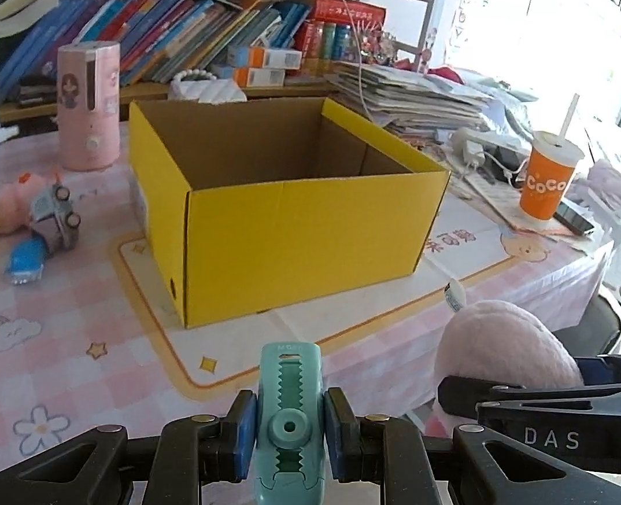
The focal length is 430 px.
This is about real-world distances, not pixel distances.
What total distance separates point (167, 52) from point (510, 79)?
1592mm

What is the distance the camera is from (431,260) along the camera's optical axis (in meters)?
0.475

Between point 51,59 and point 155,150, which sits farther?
point 51,59

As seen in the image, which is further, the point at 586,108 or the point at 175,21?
the point at 586,108

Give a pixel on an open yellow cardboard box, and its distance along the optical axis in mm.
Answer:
(293, 220), 311 mm

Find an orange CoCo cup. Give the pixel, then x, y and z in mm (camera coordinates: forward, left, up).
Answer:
(547, 180), at (579, -357, 116)

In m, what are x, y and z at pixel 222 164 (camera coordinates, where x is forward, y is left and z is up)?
(0.495, 0.102, 0.104)

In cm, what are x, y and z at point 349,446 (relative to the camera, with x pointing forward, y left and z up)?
(9.2, -0.9, -4.4)

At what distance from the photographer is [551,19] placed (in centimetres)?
163.8

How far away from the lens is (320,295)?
0.379m

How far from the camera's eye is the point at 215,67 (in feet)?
2.617

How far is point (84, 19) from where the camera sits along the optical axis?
61.3cm

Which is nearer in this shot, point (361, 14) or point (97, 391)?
point (97, 391)

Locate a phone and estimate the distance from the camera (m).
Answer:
[576,217], 0.672 m

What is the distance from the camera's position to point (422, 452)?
0.079 metres

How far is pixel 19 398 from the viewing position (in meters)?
0.234

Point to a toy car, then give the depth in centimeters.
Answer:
(59, 217), 34.7 centimeters

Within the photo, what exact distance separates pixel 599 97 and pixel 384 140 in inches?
113.43

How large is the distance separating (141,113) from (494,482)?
1.318ft

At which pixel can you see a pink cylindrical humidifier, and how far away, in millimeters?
[89, 104], 460 millimeters

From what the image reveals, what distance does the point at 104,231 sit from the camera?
1.336 ft

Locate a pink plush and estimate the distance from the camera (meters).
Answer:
[10,206], 0.358 meters

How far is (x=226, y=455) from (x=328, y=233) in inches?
10.16
